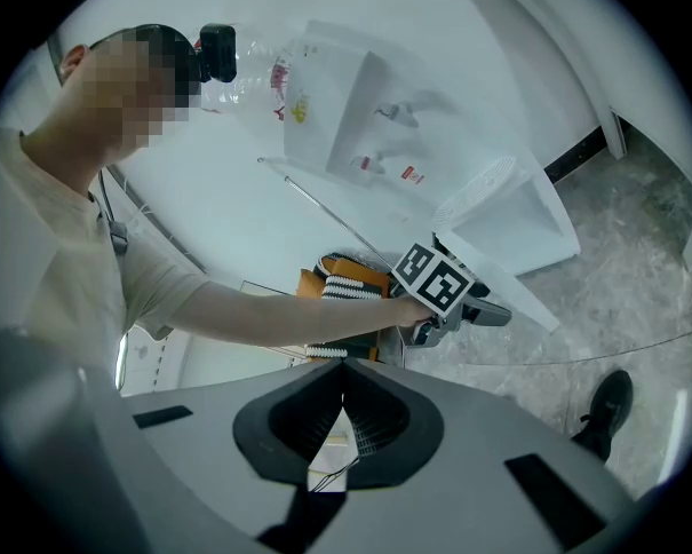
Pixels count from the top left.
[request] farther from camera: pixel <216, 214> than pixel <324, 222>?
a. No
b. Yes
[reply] b. Yes
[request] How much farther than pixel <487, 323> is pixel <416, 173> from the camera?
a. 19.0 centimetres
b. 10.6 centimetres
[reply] b. 10.6 centimetres
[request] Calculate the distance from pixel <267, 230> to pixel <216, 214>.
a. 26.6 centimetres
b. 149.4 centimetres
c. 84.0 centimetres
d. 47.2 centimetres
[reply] d. 47.2 centimetres
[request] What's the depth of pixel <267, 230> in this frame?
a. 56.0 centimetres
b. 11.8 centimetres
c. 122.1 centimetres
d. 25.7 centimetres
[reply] c. 122.1 centimetres
